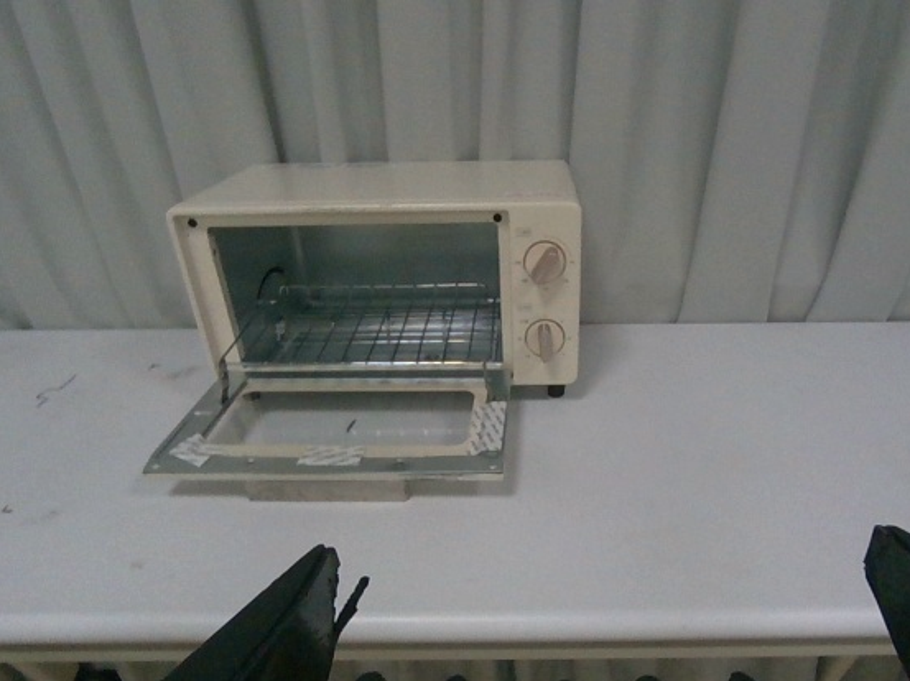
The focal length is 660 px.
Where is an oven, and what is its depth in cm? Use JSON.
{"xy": [379, 303], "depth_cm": 77.2}
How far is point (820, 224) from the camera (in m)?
0.750
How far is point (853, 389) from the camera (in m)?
0.726
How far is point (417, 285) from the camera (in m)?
0.766
